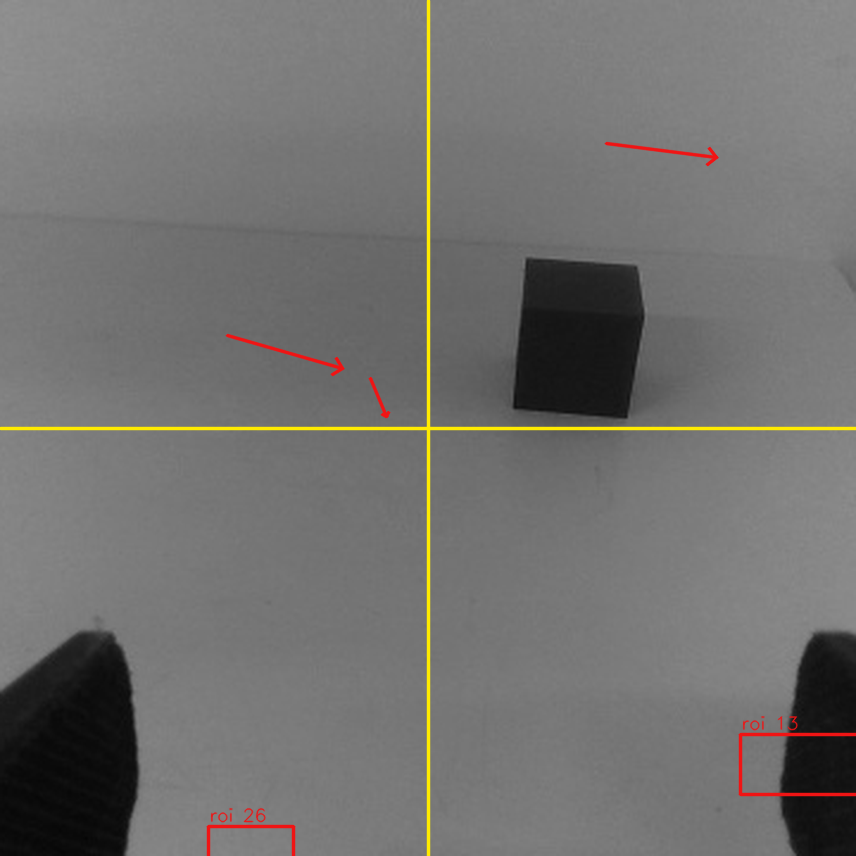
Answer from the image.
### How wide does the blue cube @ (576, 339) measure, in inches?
1.9 inches.

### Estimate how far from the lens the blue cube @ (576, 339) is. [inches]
17.6 inches.

